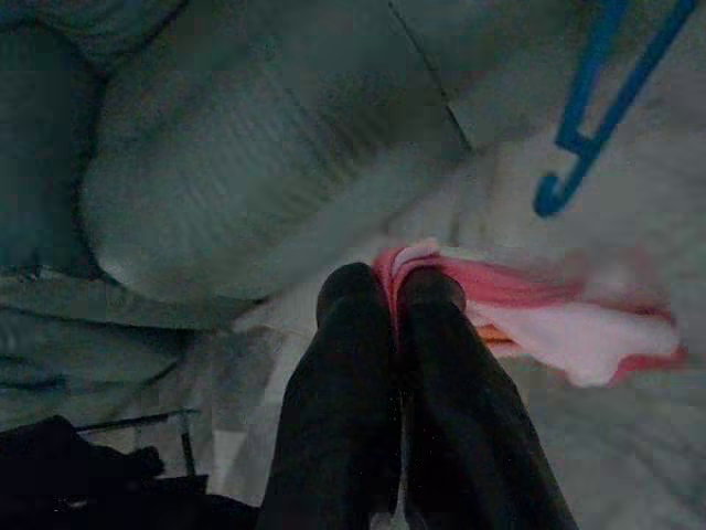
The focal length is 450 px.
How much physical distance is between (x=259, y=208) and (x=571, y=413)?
1.691ft

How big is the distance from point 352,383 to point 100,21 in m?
1.002

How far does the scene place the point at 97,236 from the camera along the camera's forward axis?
63.6cm

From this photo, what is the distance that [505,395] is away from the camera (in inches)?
2.39

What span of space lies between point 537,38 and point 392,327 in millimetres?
584

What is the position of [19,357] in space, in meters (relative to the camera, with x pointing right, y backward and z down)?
(-0.604, -0.805, 0.159)

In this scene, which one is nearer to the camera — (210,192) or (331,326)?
(331,326)

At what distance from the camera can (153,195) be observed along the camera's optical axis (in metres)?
0.591

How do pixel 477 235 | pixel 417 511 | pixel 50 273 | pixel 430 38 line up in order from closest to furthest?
pixel 417 511 → pixel 430 38 → pixel 50 273 → pixel 477 235

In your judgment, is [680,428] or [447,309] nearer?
[447,309]

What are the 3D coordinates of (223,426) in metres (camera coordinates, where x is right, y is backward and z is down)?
(-0.280, -0.954, 0.337)

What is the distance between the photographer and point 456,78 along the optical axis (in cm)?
53.9

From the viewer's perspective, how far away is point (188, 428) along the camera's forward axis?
3.205 feet

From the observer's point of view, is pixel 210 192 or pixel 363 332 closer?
pixel 363 332

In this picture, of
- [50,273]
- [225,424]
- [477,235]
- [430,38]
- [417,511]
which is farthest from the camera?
[225,424]

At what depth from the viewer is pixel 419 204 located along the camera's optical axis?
849 mm

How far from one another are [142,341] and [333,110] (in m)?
0.657

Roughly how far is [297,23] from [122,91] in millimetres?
456

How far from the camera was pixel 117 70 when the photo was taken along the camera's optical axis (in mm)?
860

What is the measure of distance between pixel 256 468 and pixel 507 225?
2.175 ft

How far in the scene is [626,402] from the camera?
1.954 ft

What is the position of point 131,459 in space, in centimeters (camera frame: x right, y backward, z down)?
(-23.1, -46.4, 19.8)

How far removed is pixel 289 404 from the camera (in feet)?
0.203
